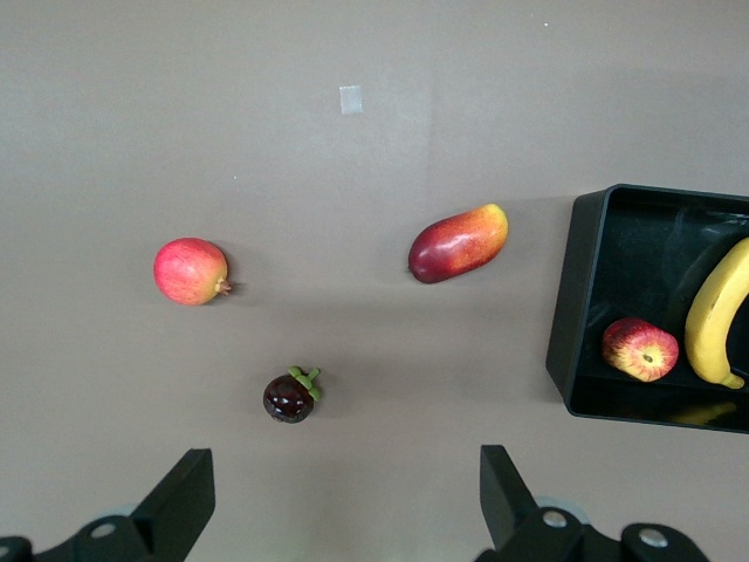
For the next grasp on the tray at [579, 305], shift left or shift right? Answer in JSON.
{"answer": "right"}
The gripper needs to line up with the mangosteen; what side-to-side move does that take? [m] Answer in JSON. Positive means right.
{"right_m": -0.094}
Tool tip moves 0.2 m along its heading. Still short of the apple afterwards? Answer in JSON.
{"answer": true}
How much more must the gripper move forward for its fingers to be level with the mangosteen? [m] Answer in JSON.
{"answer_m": 0.365}
